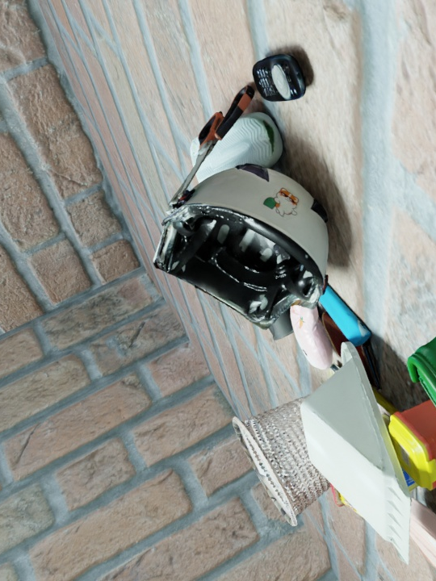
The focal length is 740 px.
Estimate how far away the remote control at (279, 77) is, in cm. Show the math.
Edge pixels: (253, 77), (305, 77)
Physical span across the view ≈ 6.0 cm
Apparent span = 305 - 253 = 52 px
Distance = focal length · physical span / apparent span = 740 · 6.0 / 52 = 85.4 cm
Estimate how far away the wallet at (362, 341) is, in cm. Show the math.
Edge pixels: (342, 304), (380, 389)
Physical span across the view ≈ 14.2 cm
Apparent span = √((380 - 342)² + (389 - 304)²) = 93 px
Distance = focal length · physical span / apparent span = 740 · 14.2 / 93 = 113.0 cm
